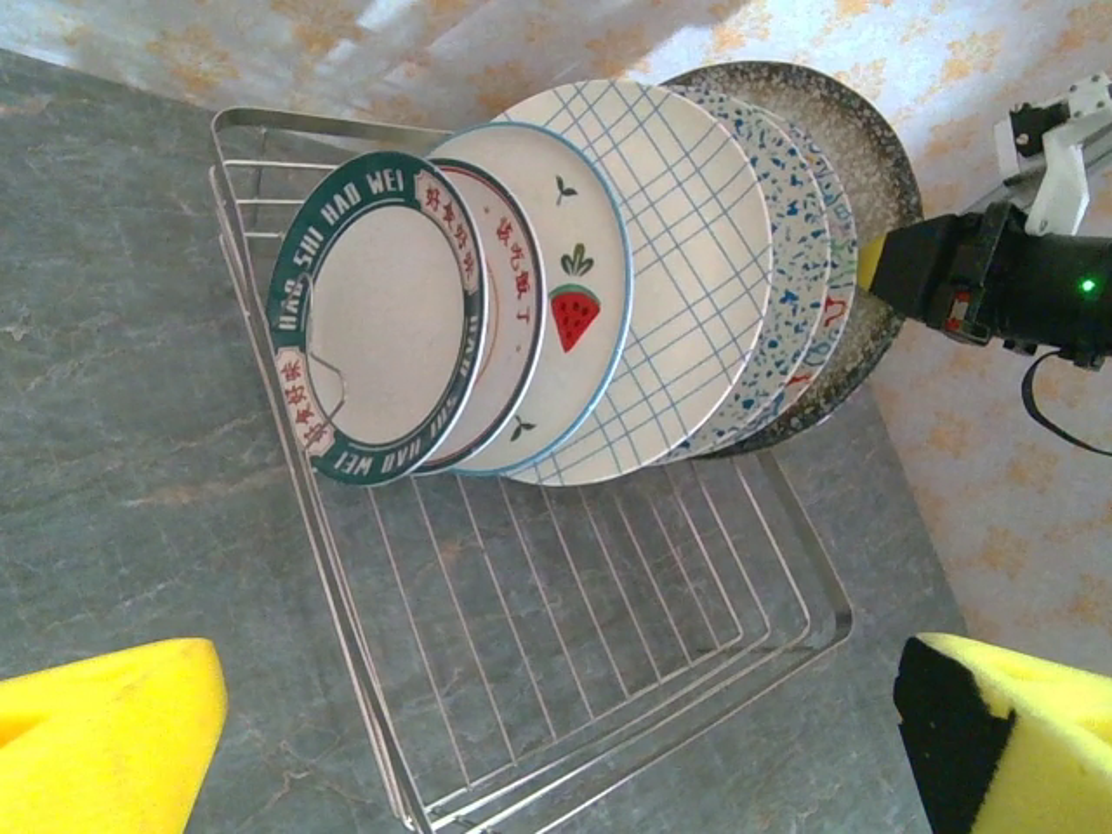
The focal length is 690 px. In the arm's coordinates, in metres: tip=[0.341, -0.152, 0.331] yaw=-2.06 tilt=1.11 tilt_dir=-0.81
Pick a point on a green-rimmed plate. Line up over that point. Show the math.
Green-rimmed plate: pixel (374, 324)
Where the gripper would land: (211, 799)
Gap right in the image ≈ 0.015 m
Gap up in the image ≈ 0.229 m
Image right, in the arm's axes = (cos(yaw), sin(yaw)) = (cos(-2.06), sin(-2.06)) = (-0.470, -0.883)
Image up, in the arm's axes = (-sin(yaw), cos(yaw)) = (0.883, -0.470)
Move = gap right × image right + gap up × image up = 0.015 × (-0.470, -0.883) + 0.229 × (0.883, -0.470) = (0.195, -0.121) m
Target = tip + move = (0.341, -0.152) + (0.195, -0.121) = (0.536, -0.273) m
Distance to move = √(0.195² + (-0.121)²) = 0.229 m
Lined up to begin with (within 0.02 m)? 0.229 ≥ 0.02, so no
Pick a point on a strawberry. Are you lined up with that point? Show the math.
Strawberry: pixel (574, 303)
Where the gripper would land: (211, 799)
Gap right in the image ≈ 0.106 m
Gap up in the image ≈ 0.234 m
Image right, in the arm's axes = (cos(yaw), sin(yaw)) = (cos(-2.06), sin(-2.06)) = (-0.470, -0.883)
Image up, in the arm's axes = (-sin(yaw), cos(yaw)) = (0.883, -0.470)
Move = gap right × image right + gap up × image up = 0.106 × (-0.470, -0.883) + 0.234 × (0.883, -0.470) = (0.157, -0.204) m
Target = tip + move = (0.341, -0.152) + (0.157, -0.204) = (0.498, -0.356) m
Distance to move = √(0.157² + (-0.204)²) = 0.257 m
Lined up (within 0.02 m)? 0.257 ≥ 0.02, so no
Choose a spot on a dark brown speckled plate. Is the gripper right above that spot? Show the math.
Dark brown speckled plate: pixel (855, 146)
Where the gripper would land: (211, 799)
Gap right in the image ≈ 0.242 m
Gap up in the image ≈ 0.339 m
Image right, in the arm's axes = (cos(yaw), sin(yaw)) = (cos(-2.06), sin(-2.06)) = (-0.470, -0.883)
Image up, in the arm's axes = (-sin(yaw), cos(yaw)) = (0.883, -0.470)
Move = gap right × image right + gap up × image up = 0.242 × (-0.470, -0.883) + 0.339 × (0.883, -0.470) = (0.186, -0.373) m
Target = tip + move = (0.341, -0.152) + (0.186, -0.373) = (0.527, -0.525) m
Distance to move = √(0.186² + (-0.373)²) = 0.417 m
Lined up (within 0.02 m)? 0.417 ≥ 0.02, so no
